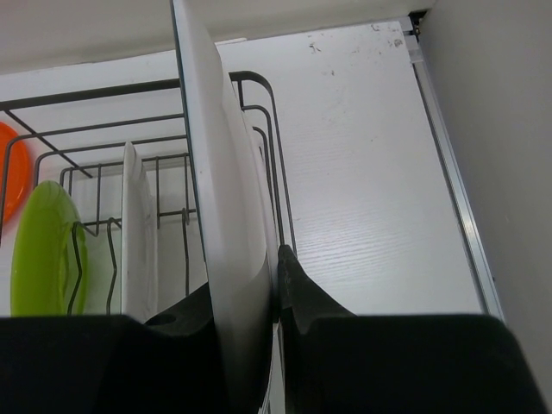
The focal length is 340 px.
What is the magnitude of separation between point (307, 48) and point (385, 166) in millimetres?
171

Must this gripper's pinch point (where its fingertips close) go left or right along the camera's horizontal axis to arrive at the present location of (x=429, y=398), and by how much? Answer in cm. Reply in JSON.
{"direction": "right", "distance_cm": 1.8}

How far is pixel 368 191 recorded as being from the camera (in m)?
0.356

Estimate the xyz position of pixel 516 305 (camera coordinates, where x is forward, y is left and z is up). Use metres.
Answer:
(0.331, -0.234, -0.095)

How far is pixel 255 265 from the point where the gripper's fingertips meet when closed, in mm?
48

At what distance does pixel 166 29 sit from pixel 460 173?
0.374m

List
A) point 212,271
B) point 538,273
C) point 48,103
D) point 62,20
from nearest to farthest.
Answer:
point 212,271 → point 48,103 → point 538,273 → point 62,20

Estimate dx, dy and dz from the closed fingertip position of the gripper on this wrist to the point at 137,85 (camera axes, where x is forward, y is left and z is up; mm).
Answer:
(121, 107, 118)

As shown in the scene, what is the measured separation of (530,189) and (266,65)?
11.90 inches

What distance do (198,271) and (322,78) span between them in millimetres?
256

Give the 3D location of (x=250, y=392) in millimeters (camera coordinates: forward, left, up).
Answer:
(90, 7, -49)

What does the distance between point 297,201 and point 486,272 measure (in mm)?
205

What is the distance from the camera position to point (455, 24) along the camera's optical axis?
38.1 cm

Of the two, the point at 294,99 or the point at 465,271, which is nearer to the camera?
the point at 465,271

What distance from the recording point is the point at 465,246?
13.57 inches

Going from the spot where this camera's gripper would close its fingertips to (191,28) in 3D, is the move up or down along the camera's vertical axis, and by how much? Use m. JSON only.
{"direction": "up", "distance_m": 0.065}

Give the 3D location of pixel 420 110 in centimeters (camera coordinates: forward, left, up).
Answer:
(37.9, -16.0, 11.0)

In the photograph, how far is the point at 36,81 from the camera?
408mm

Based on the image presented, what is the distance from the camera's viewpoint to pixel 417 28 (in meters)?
0.434

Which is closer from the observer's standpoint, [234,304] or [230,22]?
[234,304]

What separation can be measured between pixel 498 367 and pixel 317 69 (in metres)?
0.409

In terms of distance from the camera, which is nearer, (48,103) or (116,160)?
(48,103)

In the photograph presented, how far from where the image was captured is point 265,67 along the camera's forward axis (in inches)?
15.76

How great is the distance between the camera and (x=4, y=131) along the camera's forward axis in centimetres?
37.6

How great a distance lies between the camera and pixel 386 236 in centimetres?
34.3

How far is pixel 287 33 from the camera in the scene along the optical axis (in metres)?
0.421

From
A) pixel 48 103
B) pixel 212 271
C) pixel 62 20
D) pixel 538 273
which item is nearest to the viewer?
pixel 212 271
